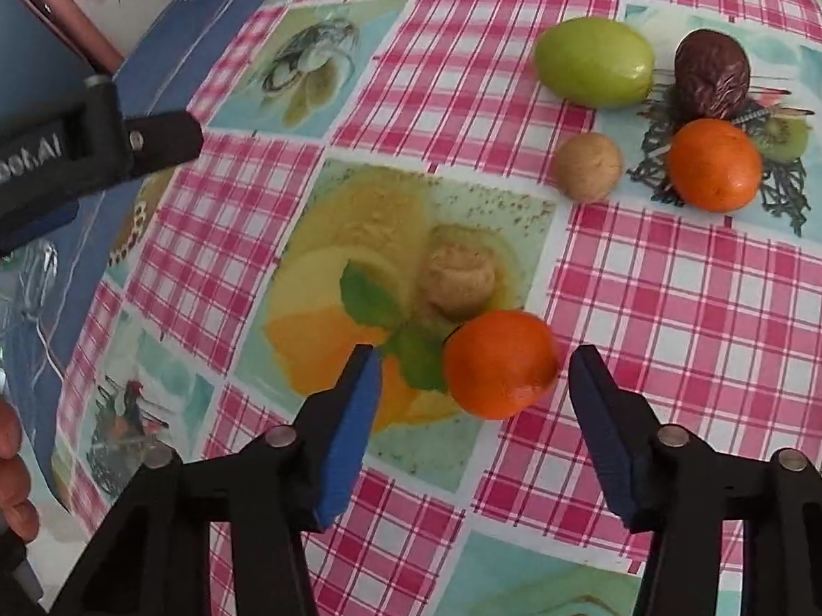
Which is smaller in real life, the small brown fruit located at x=589, y=168 or the green fruit located at x=594, y=63?
the small brown fruit
The spot occupied by the small brown fruit located at x=589, y=168 is where the dark wrinkled fruit located at x=712, y=74 needs to end up; what move in the camera's left/right, up/down and forward/back directions gets it there?
left 5.5cm; down 4.1cm; forward 0.2cm
In image coordinates, must the small brown fruit located at x=589, y=168 move up or down to reach the green fruit located at x=594, y=63?
up
